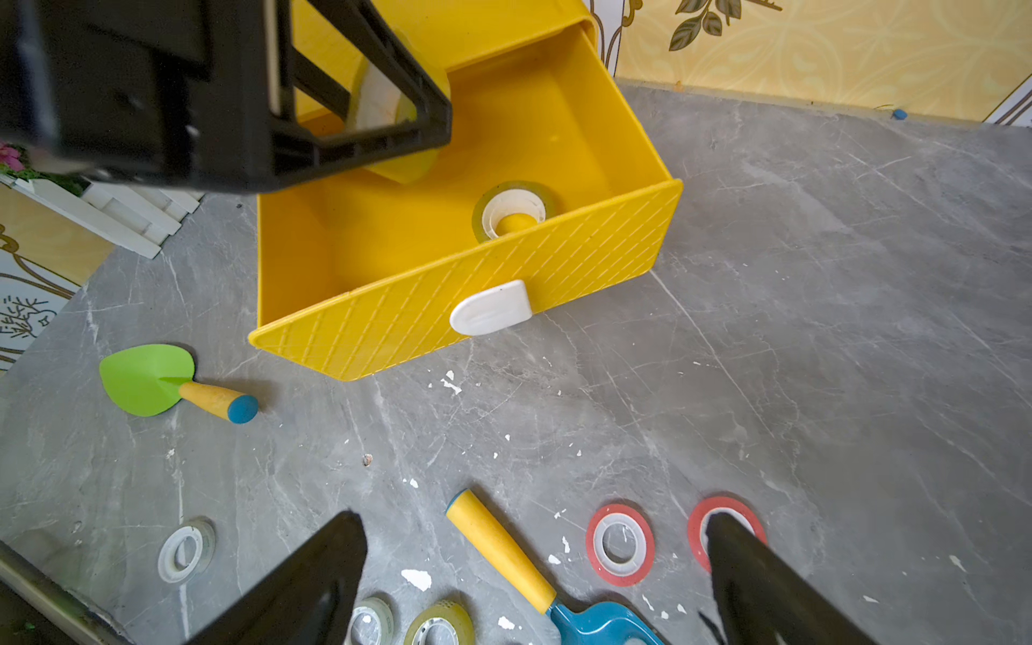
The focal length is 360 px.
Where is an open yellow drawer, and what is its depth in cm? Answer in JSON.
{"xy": [391, 318], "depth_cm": 15.6}
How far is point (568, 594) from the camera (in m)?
0.274
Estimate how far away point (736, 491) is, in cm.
28.8
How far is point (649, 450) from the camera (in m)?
0.307
